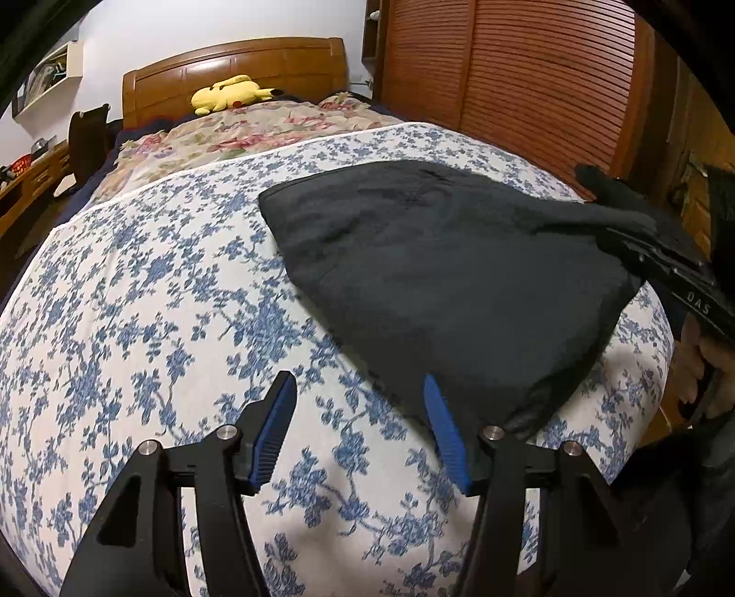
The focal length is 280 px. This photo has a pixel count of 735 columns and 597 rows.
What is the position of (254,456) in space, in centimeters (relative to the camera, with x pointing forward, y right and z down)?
(6.7, -2.9, 4.1)

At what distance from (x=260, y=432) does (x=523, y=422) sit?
13.7cm

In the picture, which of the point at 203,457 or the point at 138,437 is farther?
the point at 138,437

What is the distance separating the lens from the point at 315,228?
0.235 m

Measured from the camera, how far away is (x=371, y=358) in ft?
0.618

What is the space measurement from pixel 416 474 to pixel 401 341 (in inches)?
3.62

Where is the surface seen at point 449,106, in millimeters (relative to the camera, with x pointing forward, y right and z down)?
(892, 358, -818)

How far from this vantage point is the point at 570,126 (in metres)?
0.507

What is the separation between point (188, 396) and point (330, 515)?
0.470ft

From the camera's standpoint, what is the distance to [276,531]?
12.6 centimetres

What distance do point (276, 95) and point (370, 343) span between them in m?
1.556

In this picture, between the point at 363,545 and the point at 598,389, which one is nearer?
the point at 363,545

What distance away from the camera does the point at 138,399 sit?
179 millimetres

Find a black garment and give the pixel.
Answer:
[440,275]

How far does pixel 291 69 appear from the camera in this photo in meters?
1.188

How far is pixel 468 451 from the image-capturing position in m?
0.069

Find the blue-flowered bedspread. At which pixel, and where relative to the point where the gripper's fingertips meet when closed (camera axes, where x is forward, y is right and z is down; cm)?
(161,299), offset (13.2, -22.5, -4.5)

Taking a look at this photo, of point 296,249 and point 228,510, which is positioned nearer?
point 228,510

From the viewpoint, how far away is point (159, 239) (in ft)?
1.143
